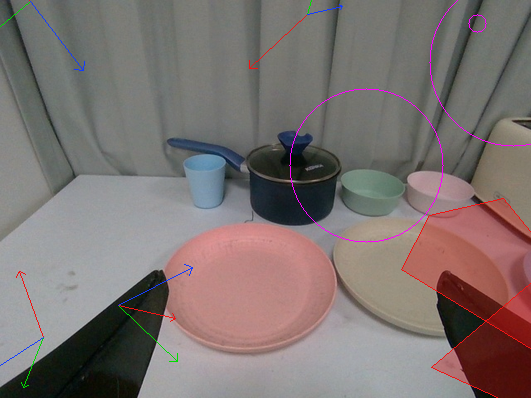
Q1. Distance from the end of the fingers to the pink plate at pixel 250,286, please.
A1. 14.3 in

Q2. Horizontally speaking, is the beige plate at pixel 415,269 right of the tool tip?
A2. yes

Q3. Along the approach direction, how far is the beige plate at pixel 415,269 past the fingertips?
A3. 11.4 in

